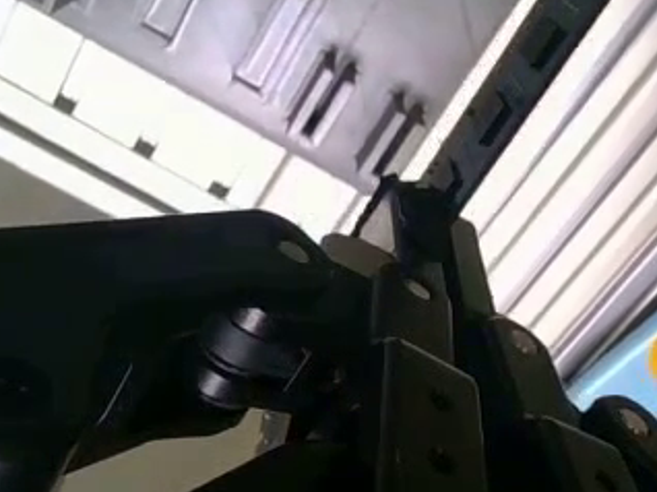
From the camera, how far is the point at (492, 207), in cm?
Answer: 40.3 centimetres
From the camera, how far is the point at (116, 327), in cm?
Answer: 8.7 centimetres
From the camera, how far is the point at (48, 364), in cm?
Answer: 7.6 centimetres
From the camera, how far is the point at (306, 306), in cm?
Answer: 10.8 centimetres
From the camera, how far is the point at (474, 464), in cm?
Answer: 8.4 centimetres
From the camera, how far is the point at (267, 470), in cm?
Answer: 8.1 centimetres
